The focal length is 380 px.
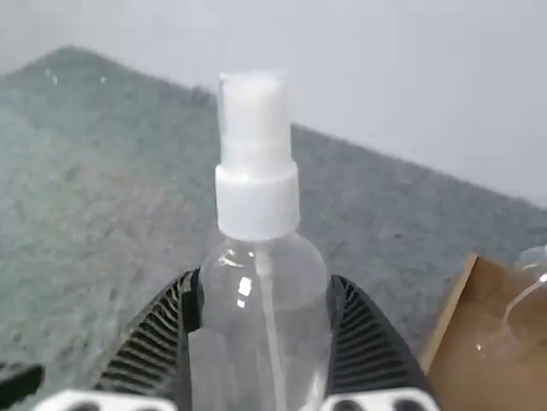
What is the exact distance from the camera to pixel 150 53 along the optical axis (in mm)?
642

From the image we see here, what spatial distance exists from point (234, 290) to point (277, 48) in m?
0.483

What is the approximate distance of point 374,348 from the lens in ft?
0.301

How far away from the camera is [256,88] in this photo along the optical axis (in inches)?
3.93

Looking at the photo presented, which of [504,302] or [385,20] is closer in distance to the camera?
[504,302]

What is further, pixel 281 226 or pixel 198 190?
pixel 198 190

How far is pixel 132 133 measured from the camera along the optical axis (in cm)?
51.3

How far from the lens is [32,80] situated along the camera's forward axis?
0.602 metres

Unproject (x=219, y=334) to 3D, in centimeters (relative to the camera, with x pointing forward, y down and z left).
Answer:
(12.7, 4.2, 2.0)

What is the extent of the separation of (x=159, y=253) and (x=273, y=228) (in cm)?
29.5

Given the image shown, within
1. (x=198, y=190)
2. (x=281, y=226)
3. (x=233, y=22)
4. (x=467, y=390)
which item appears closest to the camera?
(x=281, y=226)

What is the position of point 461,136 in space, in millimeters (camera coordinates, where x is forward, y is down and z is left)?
(488, -88, -227)

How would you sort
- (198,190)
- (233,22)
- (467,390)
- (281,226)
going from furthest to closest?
(233,22) > (198,190) > (467,390) > (281,226)

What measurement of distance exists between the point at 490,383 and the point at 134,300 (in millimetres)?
310

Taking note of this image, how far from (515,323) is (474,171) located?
0.215 meters

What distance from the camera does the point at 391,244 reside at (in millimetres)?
415

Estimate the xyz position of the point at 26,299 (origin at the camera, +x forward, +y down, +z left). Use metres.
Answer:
(0.342, 0.082, 0.226)

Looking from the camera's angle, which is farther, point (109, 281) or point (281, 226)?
point (109, 281)

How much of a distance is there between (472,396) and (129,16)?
684mm

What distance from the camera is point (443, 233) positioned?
427 mm

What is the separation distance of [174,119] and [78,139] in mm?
125

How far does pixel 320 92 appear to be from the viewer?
54.2 centimetres

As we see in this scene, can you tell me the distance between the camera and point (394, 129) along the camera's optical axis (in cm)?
52.4
